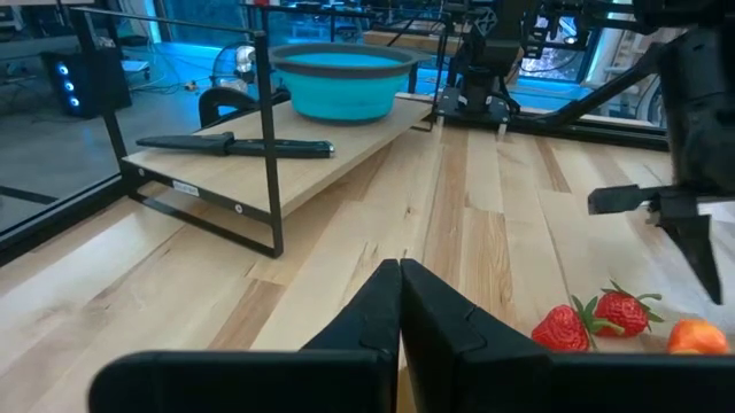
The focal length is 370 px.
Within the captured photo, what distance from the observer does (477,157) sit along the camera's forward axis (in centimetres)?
54.5

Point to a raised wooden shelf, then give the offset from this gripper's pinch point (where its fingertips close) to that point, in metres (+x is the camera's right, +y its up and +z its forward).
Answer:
[334,162], offset (-0.047, 0.070, 0.283)

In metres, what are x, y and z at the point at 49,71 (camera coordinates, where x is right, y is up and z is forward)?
(-2.457, 1.066, 2.826)

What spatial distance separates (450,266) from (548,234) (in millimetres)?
126

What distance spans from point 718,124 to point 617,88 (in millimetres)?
377

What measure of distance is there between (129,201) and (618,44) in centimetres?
401.7

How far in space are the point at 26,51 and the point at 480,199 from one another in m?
3.853

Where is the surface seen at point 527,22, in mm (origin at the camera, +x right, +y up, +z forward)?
(243, 290, 568)

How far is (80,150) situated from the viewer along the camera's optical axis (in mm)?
2482

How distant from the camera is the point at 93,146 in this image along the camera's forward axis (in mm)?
2549

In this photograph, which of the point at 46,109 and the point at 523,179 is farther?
the point at 46,109

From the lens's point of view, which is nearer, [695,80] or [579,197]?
[695,80]

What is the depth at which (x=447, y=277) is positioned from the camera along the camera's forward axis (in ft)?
1.035

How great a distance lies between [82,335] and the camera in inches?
9.65

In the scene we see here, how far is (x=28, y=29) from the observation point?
2948 millimetres

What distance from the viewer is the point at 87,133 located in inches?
108.10

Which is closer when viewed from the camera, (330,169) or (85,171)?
(330,169)

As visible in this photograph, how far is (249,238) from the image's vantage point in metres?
0.347
